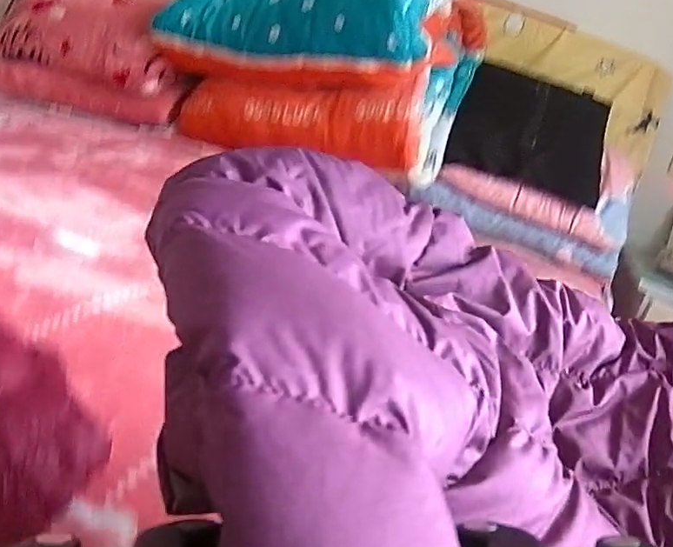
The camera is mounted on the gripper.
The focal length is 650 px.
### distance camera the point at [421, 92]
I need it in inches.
49.2

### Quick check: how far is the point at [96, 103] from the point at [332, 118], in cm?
58.3

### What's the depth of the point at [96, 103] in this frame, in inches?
55.8

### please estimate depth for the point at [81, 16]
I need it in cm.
141.7

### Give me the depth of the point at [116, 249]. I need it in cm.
76.7

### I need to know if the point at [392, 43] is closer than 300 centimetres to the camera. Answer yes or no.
Yes

